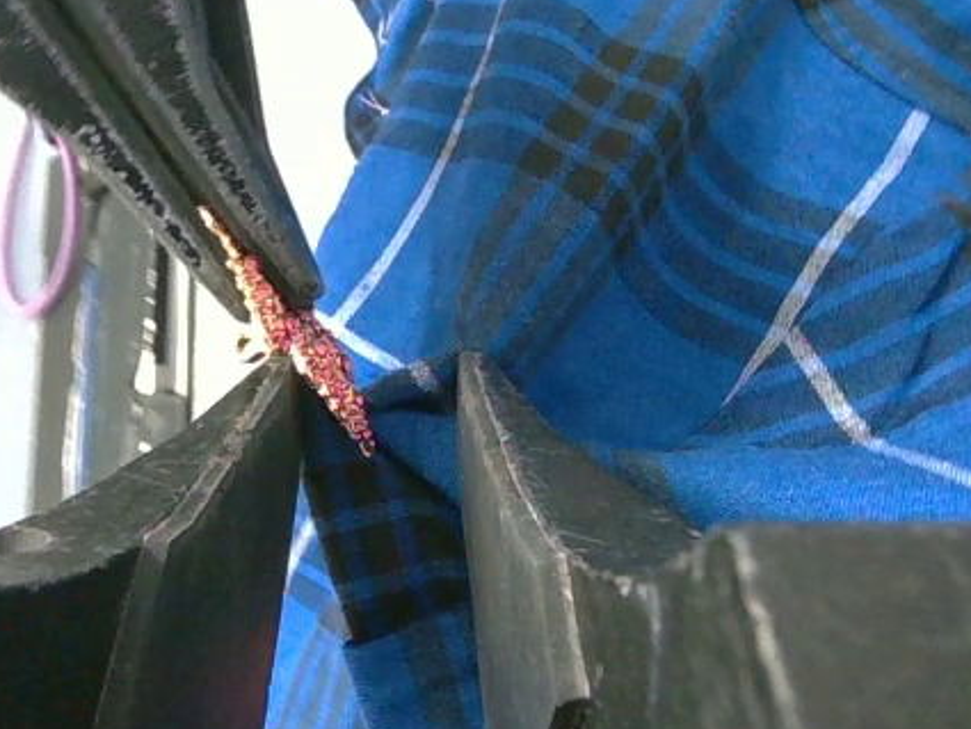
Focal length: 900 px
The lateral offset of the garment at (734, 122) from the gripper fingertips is 7 cm to the right.
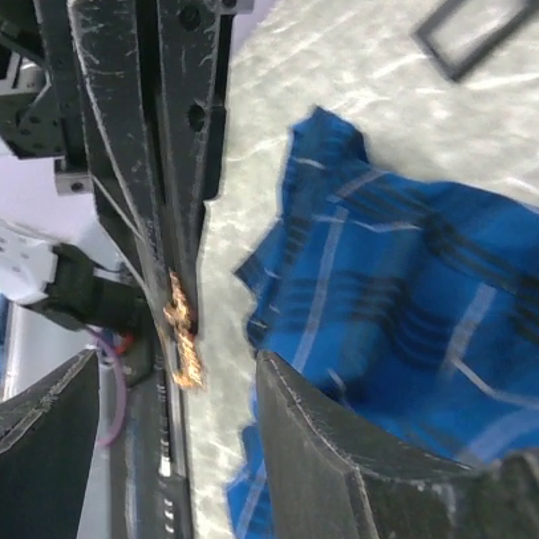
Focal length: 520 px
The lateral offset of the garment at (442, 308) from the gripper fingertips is 14 cm to the right.
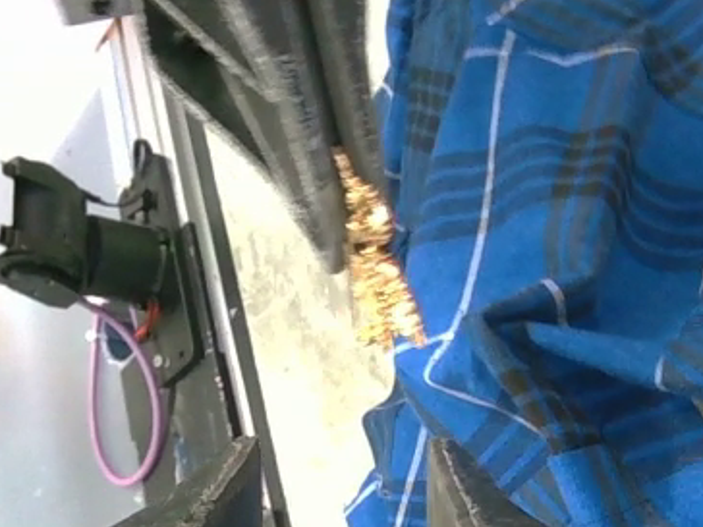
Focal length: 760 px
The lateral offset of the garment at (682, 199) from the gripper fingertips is 11 cm to the right.
